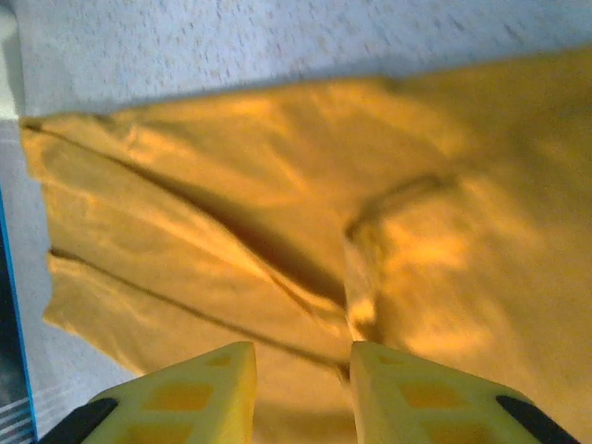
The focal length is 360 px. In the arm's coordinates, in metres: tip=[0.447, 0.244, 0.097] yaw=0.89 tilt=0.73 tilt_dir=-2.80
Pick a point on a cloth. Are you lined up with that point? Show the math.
Cloth: at (410, 215)
Spot straight below the gripper: (409, 292)
Error right in the picture: about 0.001 m
Error up in the picture: about 0.033 m
Picture right, in the arm's axes = (cos(yaw), sin(yaw)) = (cos(0.89), sin(0.89)) = (0.629, 0.777)
Picture up, in the arm's axes = (-sin(yaw), cos(yaw)) = (-0.777, 0.629)
Move = error right * picture right + error up * picture up = 0.001 * (0.629, 0.777) + 0.033 * (-0.777, 0.629) = (-0.025, 0.022) m
Target = tip + move = (0.447, 0.244) + (-0.025, 0.022) = (0.422, 0.266) m
Length of the move = sqrt((-0.025)^2 + 0.022^2) = 0.033 m
Lined up (within 0.02 m)? 0.033 >= 0.02, so no
